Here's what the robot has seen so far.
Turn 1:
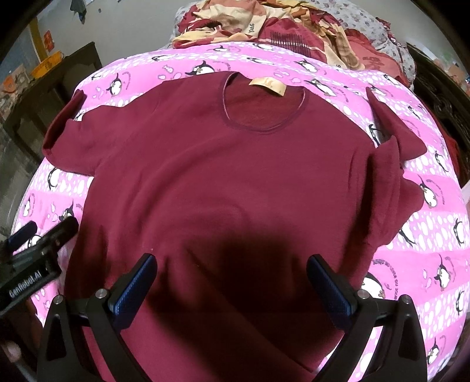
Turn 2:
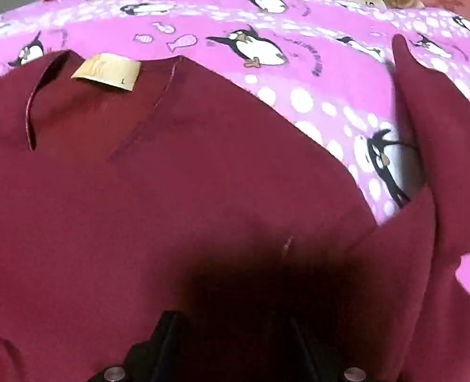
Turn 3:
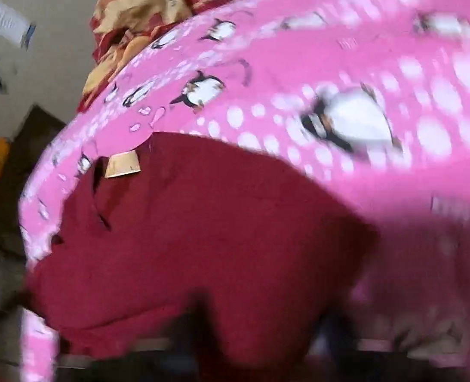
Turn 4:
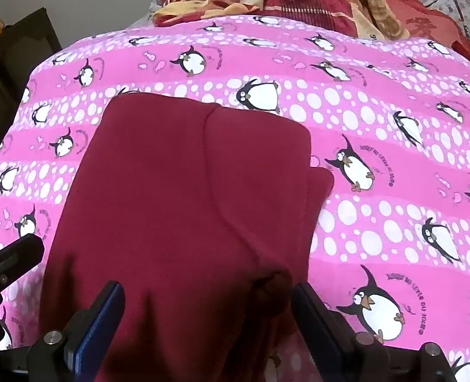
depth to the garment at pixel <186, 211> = 16.3 cm
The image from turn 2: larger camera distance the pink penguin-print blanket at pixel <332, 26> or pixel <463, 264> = the pink penguin-print blanket at pixel <332, 26>
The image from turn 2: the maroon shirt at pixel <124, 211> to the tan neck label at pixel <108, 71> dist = 8.8 cm
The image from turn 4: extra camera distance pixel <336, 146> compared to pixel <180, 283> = 11.9 cm
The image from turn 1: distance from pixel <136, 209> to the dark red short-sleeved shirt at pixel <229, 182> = 10.1 cm
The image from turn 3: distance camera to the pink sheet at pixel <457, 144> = 10.5 cm
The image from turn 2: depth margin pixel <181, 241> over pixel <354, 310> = 2.1 cm
